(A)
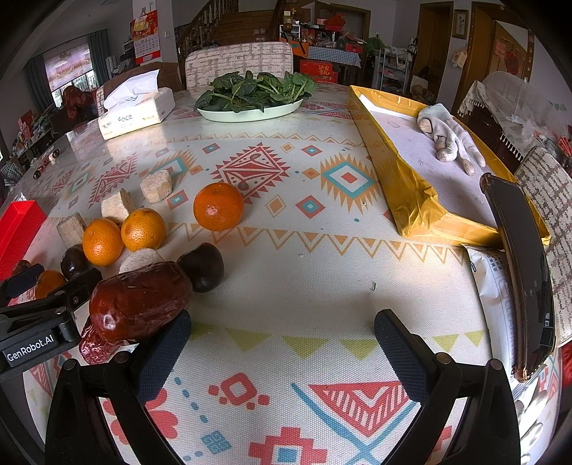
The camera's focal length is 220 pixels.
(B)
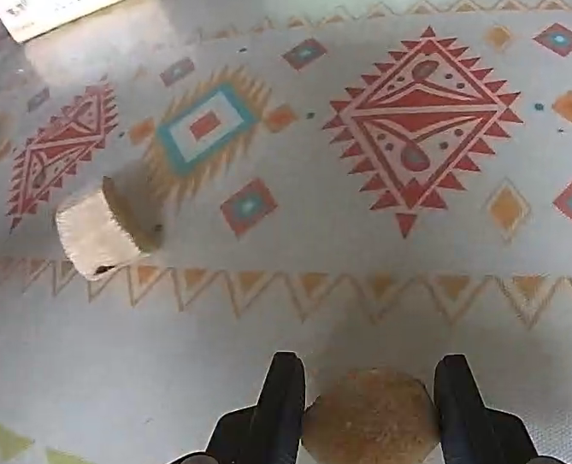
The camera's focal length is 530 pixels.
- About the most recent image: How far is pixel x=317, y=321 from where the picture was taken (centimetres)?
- The depth is 15.0 cm.
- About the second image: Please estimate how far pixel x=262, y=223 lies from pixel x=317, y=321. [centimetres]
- Roughly 4.5 cm.
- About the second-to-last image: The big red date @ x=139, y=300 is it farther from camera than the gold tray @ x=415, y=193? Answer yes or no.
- No.
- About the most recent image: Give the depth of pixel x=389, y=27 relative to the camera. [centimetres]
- Approximately 22.7 cm.
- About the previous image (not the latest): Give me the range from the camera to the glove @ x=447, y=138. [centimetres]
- Estimated at 23.1 cm.
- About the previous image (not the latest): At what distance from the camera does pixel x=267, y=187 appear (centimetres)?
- 18.1 cm or so.
